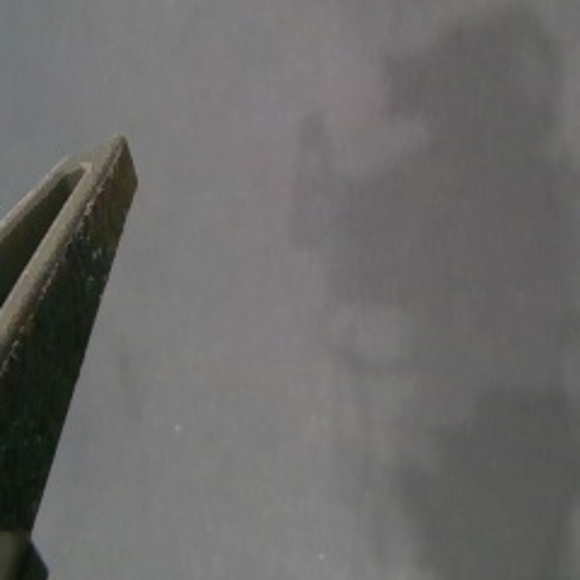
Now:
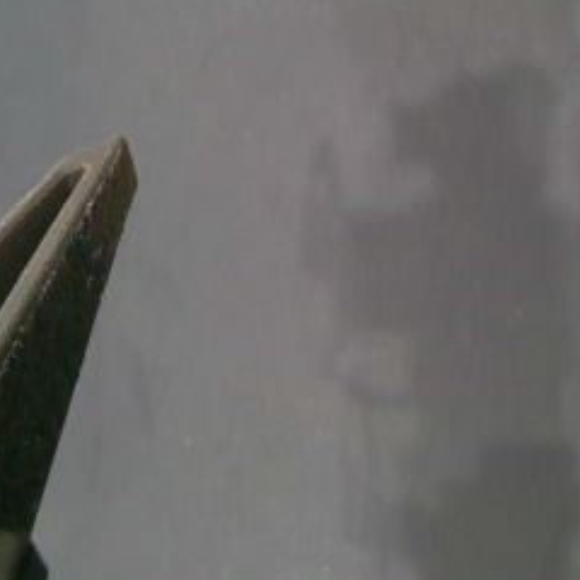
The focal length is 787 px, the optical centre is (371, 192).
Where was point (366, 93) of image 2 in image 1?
[358, 65]
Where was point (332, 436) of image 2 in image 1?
[326, 421]
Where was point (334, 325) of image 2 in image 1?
[328, 308]
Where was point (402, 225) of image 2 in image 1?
[398, 205]
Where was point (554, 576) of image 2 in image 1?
[555, 561]
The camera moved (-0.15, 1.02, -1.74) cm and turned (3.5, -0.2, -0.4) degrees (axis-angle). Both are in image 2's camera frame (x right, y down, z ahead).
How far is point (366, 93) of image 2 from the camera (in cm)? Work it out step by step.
Match in image 1: (358, 65)
Lens distortion: small
Without the rotation = (358, 65) rotated by (-3.5, 0.2, 0.4) degrees = (362, 114)
Disparity in y = 114 - 93 = 21 px
Pixels from centre = 114 - 192 = -78 px
Depth = (focal length · move down - pixels from centre · move ahead) / disparity = (787 · 1.02 - (-78) · (-1.74)) / 21 = (802.74 - 135.72) / 21 = 667.02 / 21 = 31.8 cm
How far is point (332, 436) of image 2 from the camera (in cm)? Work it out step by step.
Match in image 1: (326, 421)
Lens distortion: small
Without the rotation = (326, 421) rotated by (-3.5, 0.2, 0.4) degrees = (326, 474)
Disparity in y = 474 - 436 = 38 px
Pixels from centre = 474 - 192 = 282 px
Depth = (focal length · move down - pixels from centre · move ahead) / disparity = (787 · 1.02 - 282 · (-1.74)) / 38 = (802.74 - (-490.68)) / 38 = 1293.42 / 38 = 34.0 cm
